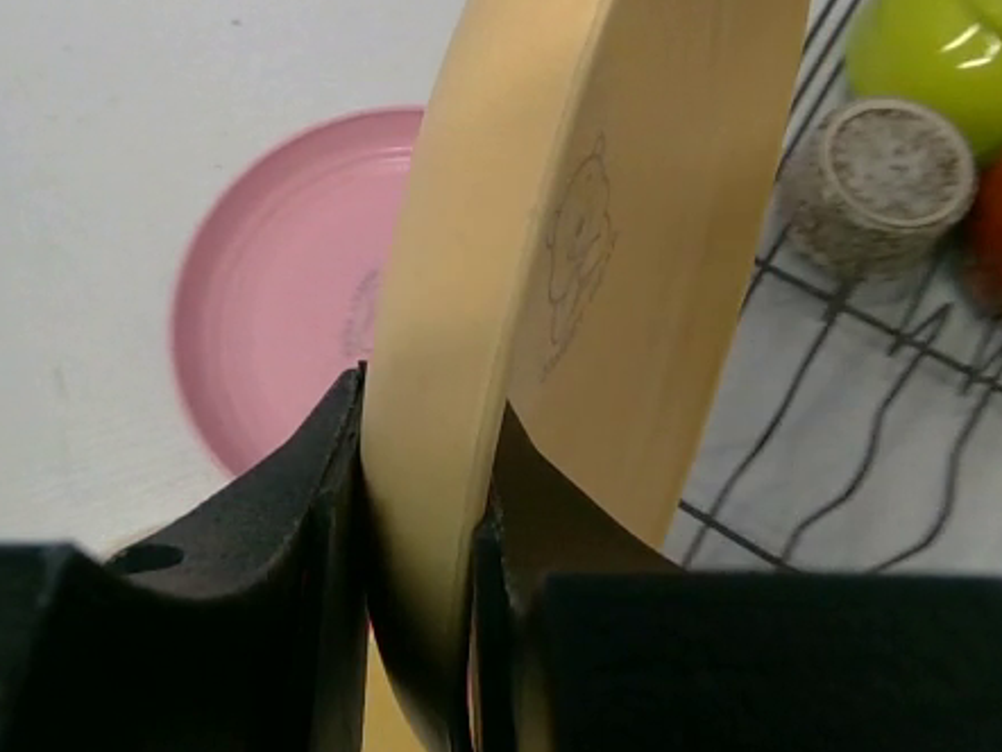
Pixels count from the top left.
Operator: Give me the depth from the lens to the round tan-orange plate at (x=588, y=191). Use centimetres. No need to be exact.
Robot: 18
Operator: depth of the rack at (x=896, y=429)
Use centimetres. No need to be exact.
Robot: 37
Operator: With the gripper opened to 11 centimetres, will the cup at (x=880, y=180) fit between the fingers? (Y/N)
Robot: Y
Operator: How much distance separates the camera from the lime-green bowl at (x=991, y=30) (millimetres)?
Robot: 352
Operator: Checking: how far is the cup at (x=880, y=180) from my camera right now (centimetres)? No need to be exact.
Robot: 35
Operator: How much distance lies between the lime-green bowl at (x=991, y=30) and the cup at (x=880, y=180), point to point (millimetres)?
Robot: 78
